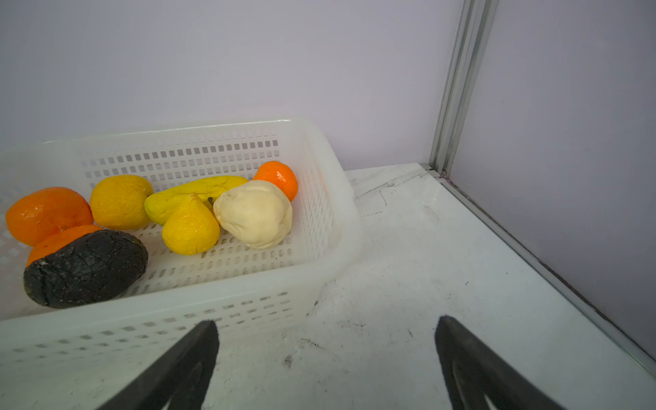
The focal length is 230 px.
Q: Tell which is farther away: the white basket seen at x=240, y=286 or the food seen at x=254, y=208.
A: food
